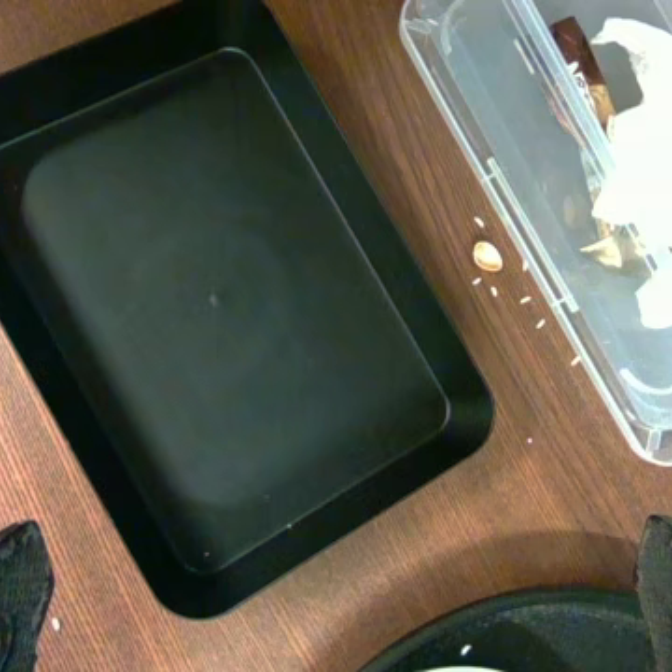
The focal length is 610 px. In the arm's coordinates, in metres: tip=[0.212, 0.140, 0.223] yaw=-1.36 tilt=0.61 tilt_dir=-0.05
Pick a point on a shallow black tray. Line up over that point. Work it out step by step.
Shallow black tray: at (221, 314)
Spot straight below the gripper: (267, 455)
Error right in the picture ~ -0.028 m
Error up in the picture ~ 0.075 m
Picture right, in the arm's axes = (cos(yaw), sin(yaw)) = (cos(-1.36), sin(-1.36)) = (0.209, -0.978)
Picture up, in the arm's axes = (-sin(yaw), cos(yaw)) = (0.978, 0.209)
Move = error right * picture right + error up * picture up = -0.028 * (0.209, -0.978) + 0.075 * (0.978, 0.209) = (0.067, 0.043) m
Goal = tip + move = (0.212, 0.140) + (0.067, 0.043) = (0.279, 0.183) m
Length of the move = sqrt(0.067**2 + 0.043**2) = 0.080 m
Already lined up (within 0.02 m)? 0.080 >= 0.02, so no
